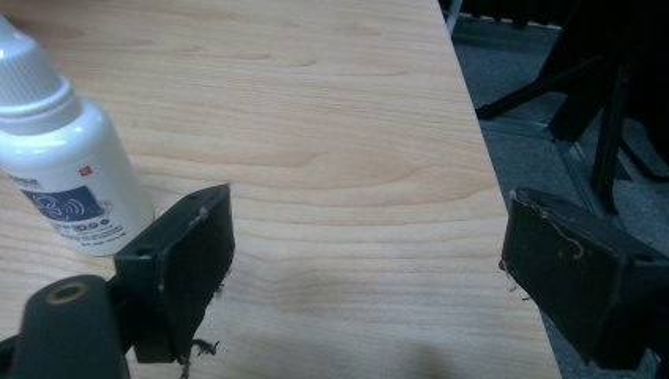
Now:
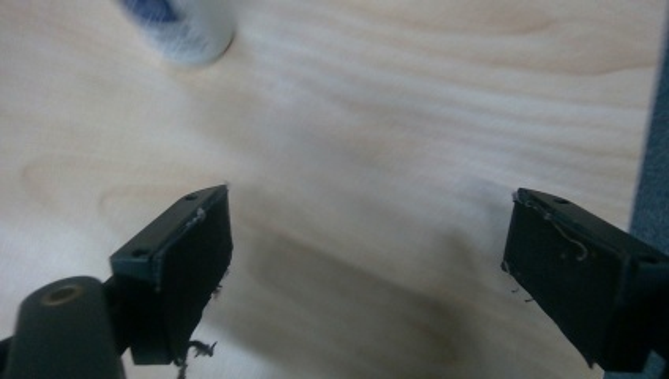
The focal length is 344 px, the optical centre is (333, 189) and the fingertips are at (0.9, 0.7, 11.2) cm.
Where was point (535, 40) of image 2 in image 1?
[408, 183]
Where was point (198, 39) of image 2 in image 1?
[115, 230]
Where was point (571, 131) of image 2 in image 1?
[462, 243]
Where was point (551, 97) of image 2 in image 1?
[436, 220]
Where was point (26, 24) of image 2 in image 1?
out of view
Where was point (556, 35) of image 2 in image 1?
[422, 177]
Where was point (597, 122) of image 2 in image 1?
[477, 232]
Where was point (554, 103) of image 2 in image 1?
[440, 224]
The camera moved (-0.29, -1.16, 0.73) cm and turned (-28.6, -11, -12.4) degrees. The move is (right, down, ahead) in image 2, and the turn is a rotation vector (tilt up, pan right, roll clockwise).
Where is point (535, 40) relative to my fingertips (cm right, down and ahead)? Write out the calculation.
In image 1: (408, 183)
Lens distortion: small, but the point shifts too little to triangulate reliably
Depth ≈ 13.1 cm
Right of the camera = (x − centre x) × depth ÷ focal length = (535 − 333) × 13.1 ÷ 344 = 7.7 cm
Down from the camera = (y − centre y) × depth ÷ focal length = (40 − 189) × 13.1 ÷ 344 = -5.7 cm
From the fingertips = (right, down, depth) − fingertips = (7.7, -5.7, 13.1) − (0.9, 0.7, 11.2) = (6.8, -6.4, 1.9) cm
Would closing now pinch that exact spot? no
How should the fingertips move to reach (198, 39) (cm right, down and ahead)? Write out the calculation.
In image 1: (115, 230)
Lens distortion: small
Corrected for the turn = (115, 230) rotated by (28.6, 11, 12.4) degrees = (198, 14)
Parallax in y = 14 − 39 = -25 px
Pixels from centre = 14 − 189 = -175 px
Depth = (focal length × move down − pixels from centre × move ahead) ÷ parallax = (344 × (-1.16) − (-175) × 0.73) ÷ (-25) = (-399.04 − (-127.75)) ÷ (-25) = -271.29 ÷ (-25) = 10.9 cm
Right of the camera = (x − centre x) × depth ÷ focal length = (198 − 333) × 10.9 ÷ 344 = -4.3 cm
Down from the camera = (y − centre y) × depth ÷ focal length = (39 − 189) × 10.9 ÷ 344 = -4.8 cm
From the fingertips = (right, down, depth) − fingertips = (-4.3, -4.8, 10.9) − (0.9, 0.7, 11.2) = (-5.2, -5.5, -0.3) cm
Would closing now pinch that exact spot? no
